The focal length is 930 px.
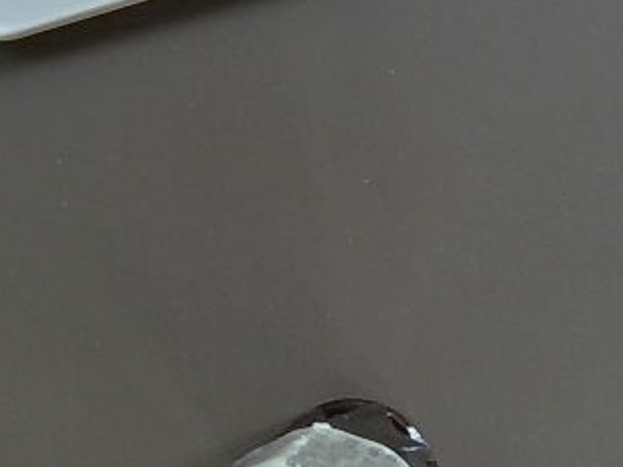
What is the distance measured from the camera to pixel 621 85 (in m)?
0.362

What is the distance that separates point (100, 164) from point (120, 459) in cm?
12.2

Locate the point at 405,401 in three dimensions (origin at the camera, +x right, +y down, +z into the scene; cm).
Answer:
(3.6, 6.4, 36.1)

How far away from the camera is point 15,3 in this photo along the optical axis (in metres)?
0.393

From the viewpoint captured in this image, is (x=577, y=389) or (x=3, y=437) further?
(x=3, y=437)

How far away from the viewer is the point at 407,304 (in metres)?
0.364

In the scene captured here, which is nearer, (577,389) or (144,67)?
(577,389)

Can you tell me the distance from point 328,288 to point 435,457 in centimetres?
7.6

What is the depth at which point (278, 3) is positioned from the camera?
0.381 meters

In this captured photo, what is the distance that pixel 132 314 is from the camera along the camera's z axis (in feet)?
1.237

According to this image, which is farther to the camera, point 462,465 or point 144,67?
point 144,67

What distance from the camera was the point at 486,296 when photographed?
0.361 m

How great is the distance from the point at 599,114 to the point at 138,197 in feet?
0.593

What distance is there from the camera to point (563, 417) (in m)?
0.353

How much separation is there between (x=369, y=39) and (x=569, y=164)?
0.090 m

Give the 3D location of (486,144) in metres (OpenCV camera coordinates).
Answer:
(0.066, -0.034, 0.366)

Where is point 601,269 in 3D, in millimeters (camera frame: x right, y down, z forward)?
(106, 14, 357)

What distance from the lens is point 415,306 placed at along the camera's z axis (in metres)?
0.364

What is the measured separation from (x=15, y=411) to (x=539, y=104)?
24.3 centimetres

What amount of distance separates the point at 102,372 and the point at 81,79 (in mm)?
123

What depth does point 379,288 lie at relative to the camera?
366 mm
